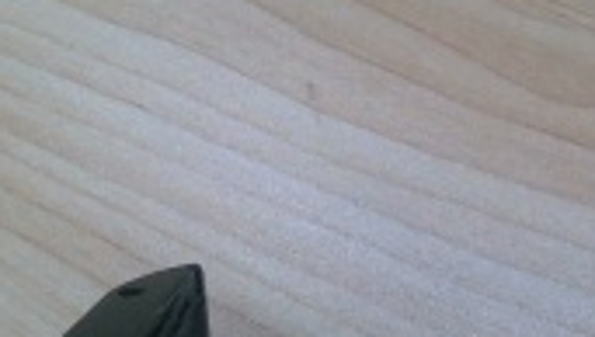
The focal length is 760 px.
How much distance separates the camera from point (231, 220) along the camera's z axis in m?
0.122

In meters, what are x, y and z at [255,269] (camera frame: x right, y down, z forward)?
(-0.006, 0.015, 0.116)

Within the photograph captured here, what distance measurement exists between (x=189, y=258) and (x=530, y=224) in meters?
0.053

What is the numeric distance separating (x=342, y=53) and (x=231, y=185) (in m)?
0.033

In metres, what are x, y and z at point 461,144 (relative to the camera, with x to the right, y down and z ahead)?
(0.027, -0.004, 0.125)

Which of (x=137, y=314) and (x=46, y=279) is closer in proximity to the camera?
(x=137, y=314)

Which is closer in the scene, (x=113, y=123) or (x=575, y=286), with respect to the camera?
(x=575, y=286)

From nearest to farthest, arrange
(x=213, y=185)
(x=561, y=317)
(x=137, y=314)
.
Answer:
(x=137, y=314) → (x=561, y=317) → (x=213, y=185)

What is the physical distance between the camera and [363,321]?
10.9 cm

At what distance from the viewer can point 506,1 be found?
0.143m

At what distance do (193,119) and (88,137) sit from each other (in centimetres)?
1.8

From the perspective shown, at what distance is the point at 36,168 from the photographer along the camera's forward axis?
5.24 inches

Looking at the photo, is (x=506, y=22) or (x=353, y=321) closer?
(x=353, y=321)

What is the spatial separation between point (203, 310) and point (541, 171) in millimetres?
61

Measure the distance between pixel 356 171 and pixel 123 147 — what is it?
1.55 inches

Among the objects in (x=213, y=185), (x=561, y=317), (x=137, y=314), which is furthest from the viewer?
(x=213, y=185)

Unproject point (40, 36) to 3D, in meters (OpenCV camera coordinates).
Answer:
(-0.046, -0.024, 0.152)

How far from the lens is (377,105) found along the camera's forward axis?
5.19 inches

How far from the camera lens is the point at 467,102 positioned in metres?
0.130

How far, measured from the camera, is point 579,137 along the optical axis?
12.3 cm

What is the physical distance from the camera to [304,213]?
121 millimetres

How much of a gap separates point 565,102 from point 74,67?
0.087 meters

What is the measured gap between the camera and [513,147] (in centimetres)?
12.3
